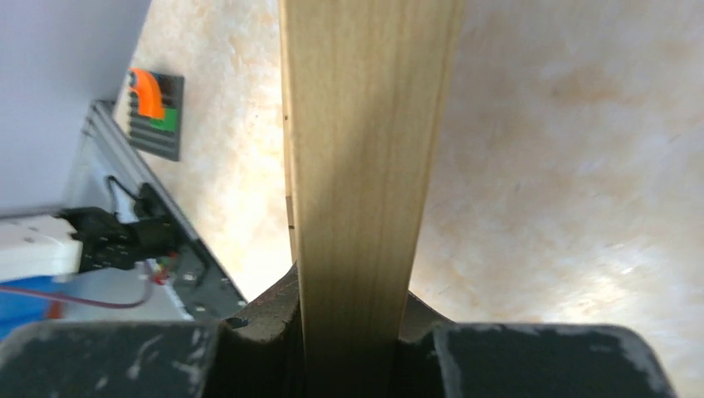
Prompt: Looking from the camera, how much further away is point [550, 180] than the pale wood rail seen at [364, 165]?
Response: About 24.8 cm

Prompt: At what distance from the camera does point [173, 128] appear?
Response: About 53.9 cm

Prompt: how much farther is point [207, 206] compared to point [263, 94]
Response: About 8.7 cm

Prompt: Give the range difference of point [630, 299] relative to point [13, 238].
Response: About -11.9 cm

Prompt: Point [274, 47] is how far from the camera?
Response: About 43.5 cm

